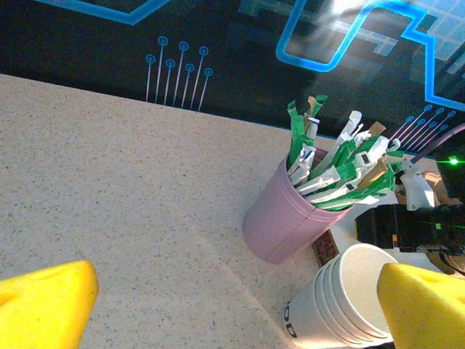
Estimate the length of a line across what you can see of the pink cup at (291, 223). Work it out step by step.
Real size ≈ 9.4 cm
Edges: (258, 197), (313, 241)
Size in pixels = √((313 − 258)² + (241 − 197)²) = 70 px
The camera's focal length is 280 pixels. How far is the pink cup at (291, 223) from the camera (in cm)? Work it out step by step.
Depth = focal length × real size ÷ size in pixels = 280 × 9.4 ÷ 70 = 37.6 cm
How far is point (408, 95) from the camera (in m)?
0.629
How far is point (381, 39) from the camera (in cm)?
52.6
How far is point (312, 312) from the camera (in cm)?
30.1
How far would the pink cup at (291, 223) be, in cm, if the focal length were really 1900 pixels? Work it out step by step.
Depth = focal length × real size ÷ size in pixels = 1900 × 9.4 ÷ 70 = 255.1 cm
